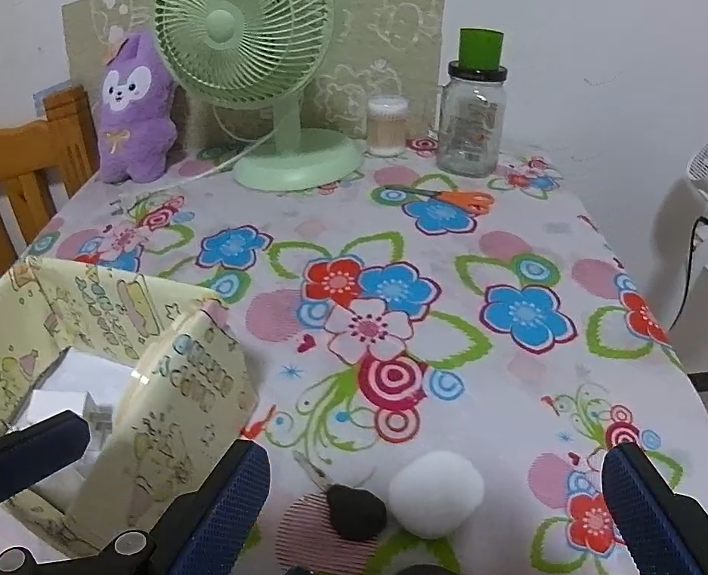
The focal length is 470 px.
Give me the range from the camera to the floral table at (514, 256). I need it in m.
approx. 0.430 m

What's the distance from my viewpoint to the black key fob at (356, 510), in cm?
approx. 23.8 cm

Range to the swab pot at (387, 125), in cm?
approx. 60.0 cm

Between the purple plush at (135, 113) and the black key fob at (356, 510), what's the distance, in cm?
approx. 57.7 cm

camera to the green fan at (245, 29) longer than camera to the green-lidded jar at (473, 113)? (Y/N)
N

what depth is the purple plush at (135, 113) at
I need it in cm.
approx. 56.4 cm

